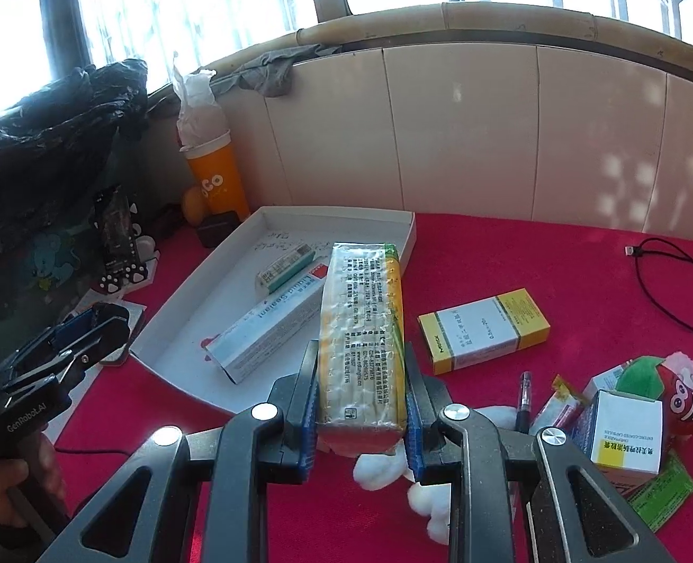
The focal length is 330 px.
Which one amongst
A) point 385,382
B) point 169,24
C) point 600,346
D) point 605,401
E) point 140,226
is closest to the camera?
point 385,382

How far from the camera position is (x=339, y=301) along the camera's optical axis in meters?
0.112

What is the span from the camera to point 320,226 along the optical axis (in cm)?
47.7

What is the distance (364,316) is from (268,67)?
0.453 metres

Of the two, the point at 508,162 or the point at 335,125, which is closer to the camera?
the point at 508,162

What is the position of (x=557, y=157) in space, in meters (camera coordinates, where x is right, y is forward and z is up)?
(0.279, 0.345, 0.163)

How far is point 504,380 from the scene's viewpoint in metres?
0.250

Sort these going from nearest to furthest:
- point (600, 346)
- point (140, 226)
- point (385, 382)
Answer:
point (385, 382) < point (600, 346) < point (140, 226)

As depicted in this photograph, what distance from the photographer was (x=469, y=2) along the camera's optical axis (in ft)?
0.930

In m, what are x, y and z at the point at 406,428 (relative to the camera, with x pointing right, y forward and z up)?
(0.017, 0.085, -0.042)

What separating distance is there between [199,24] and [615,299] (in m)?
0.961

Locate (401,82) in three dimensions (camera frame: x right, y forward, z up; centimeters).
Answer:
(7.0, 36.4, 25.9)

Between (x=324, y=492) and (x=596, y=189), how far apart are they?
484 millimetres

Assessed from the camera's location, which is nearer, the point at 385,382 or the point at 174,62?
the point at 385,382

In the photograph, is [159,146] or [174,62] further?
[159,146]

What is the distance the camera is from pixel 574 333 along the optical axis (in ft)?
0.859

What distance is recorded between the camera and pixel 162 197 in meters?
0.662

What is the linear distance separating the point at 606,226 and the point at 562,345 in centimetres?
25.5

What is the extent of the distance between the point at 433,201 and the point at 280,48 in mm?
339

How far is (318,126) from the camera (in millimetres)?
448

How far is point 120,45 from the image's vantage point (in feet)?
2.041

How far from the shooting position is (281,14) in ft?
1.611

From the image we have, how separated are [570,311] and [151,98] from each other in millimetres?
804
